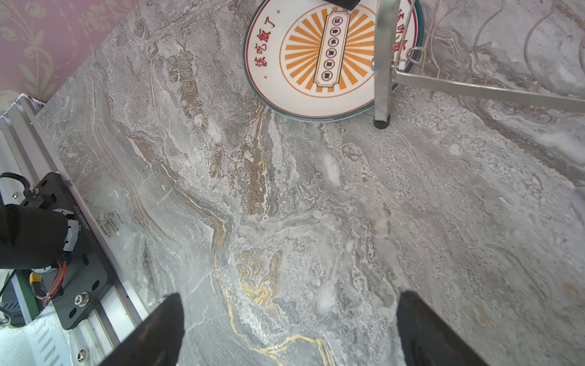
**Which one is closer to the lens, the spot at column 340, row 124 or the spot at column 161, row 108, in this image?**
spot at column 340, row 124

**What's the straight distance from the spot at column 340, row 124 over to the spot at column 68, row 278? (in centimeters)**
35.5

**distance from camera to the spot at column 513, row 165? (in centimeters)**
22.9

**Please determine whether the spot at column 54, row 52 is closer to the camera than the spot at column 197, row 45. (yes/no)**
no

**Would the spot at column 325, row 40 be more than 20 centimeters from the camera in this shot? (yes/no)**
yes

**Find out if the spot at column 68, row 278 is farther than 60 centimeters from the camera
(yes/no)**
no

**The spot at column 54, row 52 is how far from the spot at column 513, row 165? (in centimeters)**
69.7

